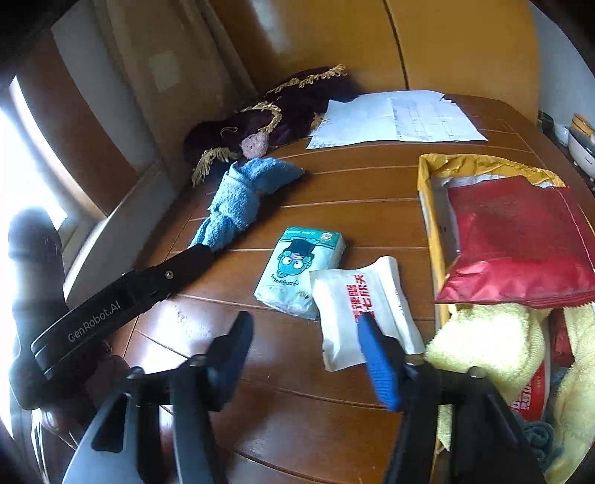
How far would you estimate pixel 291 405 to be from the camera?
13.9 centimetres

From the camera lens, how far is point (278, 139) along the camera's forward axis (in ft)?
1.22

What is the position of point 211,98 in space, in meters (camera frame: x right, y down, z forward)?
(-0.203, -0.351, 0.393)

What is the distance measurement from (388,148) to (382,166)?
4.8 centimetres

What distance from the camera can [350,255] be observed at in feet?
0.65

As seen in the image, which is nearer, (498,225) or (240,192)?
(498,225)

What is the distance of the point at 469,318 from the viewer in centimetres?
7.9

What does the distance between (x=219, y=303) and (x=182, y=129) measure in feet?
1.23

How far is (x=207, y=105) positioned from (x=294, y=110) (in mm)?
199

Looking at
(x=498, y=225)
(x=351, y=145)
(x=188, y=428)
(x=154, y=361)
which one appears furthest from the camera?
(x=351, y=145)

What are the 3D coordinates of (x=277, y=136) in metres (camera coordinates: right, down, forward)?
(-0.046, -0.215, 0.370)

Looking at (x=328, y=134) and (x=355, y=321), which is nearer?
(x=355, y=321)

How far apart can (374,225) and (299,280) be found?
0.298 feet

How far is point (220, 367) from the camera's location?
7.2cm

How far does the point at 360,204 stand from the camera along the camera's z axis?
0.23 meters

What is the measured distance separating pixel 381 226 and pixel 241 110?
415mm

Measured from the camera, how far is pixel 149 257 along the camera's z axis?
0.32 m

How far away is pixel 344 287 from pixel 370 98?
49.1 cm

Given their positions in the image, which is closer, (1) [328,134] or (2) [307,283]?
(2) [307,283]

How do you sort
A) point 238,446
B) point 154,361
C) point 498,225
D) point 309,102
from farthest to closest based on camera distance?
point 309,102 > point 154,361 > point 238,446 > point 498,225

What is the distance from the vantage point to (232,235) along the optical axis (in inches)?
9.83

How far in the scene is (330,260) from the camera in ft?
0.59

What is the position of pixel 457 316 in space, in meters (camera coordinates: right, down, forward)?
(0.071, 0.028, 0.086)
